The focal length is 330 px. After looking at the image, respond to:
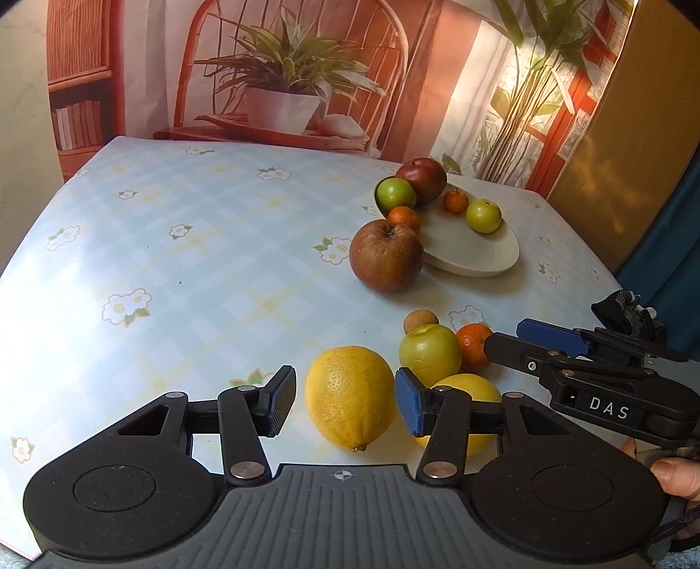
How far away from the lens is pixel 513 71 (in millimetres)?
488

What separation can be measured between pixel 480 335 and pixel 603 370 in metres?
0.122

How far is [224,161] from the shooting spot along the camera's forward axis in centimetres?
40.9

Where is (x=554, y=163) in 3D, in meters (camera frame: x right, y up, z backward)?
(0.540, 0.337, -0.654)

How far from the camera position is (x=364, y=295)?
29.2 cm

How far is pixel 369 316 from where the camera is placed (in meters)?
0.278

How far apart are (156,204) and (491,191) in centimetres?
55.1

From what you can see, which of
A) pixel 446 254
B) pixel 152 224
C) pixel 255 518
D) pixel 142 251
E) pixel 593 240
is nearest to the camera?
pixel 255 518

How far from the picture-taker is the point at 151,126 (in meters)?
0.500

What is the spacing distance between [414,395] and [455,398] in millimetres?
19

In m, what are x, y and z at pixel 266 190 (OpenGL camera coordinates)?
(-0.091, 0.127, -0.375)

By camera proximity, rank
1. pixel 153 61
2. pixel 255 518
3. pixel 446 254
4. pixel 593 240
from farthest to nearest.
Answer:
1. pixel 593 240
2. pixel 153 61
3. pixel 446 254
4. pixel 255 518

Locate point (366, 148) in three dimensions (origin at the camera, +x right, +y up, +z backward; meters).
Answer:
(0.049, 0.296, -0.613)

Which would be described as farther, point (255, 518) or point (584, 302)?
point (584, 302)

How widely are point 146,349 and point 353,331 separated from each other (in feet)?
0.536

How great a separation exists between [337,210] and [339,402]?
0.271m

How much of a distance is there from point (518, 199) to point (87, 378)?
0.702 m

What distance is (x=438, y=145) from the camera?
631mm

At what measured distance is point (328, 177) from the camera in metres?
0.429

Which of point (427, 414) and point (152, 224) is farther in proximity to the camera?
point (152, 224)

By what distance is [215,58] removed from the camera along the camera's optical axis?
1.414 ft

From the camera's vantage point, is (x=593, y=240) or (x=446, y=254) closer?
(x=446, y=254)

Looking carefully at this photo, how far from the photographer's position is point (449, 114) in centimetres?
57.1
